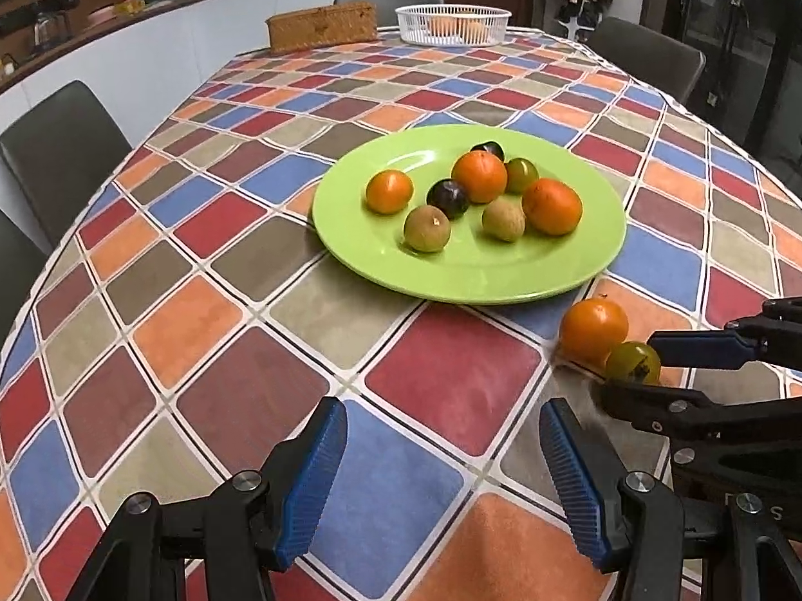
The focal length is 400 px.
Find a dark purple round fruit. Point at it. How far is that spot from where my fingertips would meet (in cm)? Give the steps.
Where the fingertips would meet: pixel (442, 407), depth ≈ 13.1 cm
Dark purple round fruit: pixel (445, 193), depth ≈ 25.5 cm
Ahead = object depth - fingertip depth = 25.5 - 13.1 = 12.4 cm
Right of the fingertips ≈ 0.2 cm
Down from the fingertips ≈ -10.8 cm
Distance = sqrt(ahead^2 + right^2 + down^2) = sqrt(12.4^2 + 0.2^2 + (-10.8)^2) = 16.4 cm
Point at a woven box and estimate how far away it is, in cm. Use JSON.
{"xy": [349, 22], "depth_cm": 71.6}
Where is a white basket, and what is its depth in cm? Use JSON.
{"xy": [434, 25], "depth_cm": 66.3}
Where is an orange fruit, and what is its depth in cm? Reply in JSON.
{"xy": [481, 173], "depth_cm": 26.3}
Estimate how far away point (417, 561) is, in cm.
13.3
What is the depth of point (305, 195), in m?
0.299
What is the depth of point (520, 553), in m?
0.135
